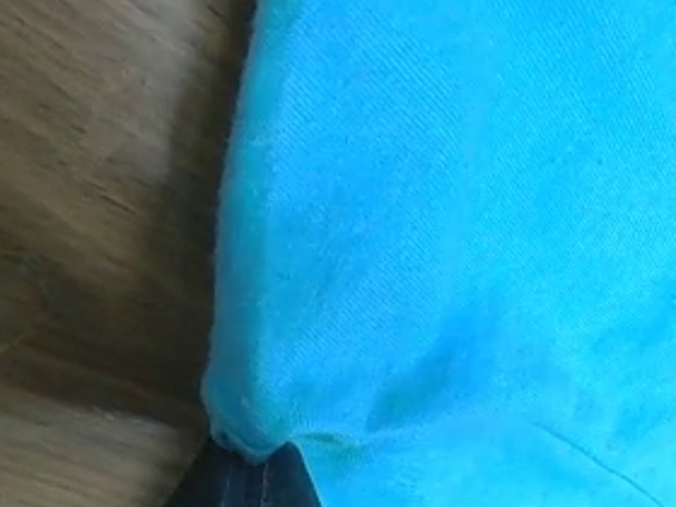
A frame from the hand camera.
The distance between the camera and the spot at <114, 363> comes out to 13.7 centimetres.
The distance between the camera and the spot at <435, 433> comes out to 16.5 centimetres.
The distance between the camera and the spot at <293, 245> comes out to 13.3 centimetres.
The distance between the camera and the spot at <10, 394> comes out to 13.3 centimetres.
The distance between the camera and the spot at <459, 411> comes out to 16.3 centimetres.
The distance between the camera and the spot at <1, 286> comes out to 12.3 centimetres.
